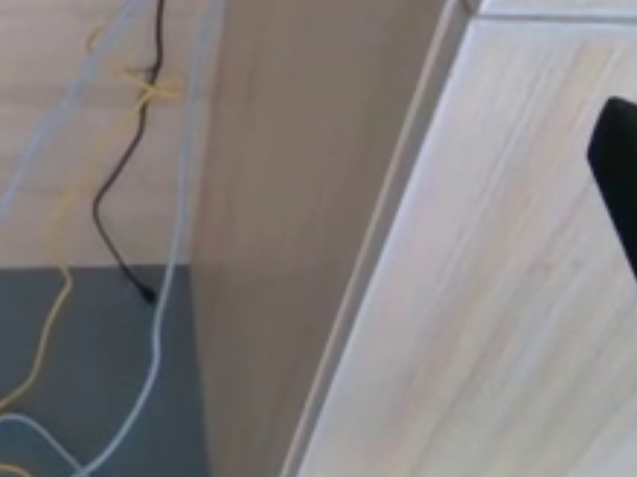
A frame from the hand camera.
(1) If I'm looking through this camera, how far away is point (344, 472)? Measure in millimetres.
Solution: 743 mm.
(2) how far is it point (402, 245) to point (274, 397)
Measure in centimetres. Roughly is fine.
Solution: 28 cm.
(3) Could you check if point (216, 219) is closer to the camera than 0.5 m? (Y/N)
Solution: N.
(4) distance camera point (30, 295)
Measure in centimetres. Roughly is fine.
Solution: 123 cm.
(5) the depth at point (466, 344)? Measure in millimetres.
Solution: 623 mm.
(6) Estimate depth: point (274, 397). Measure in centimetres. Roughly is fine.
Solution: 78 cm.
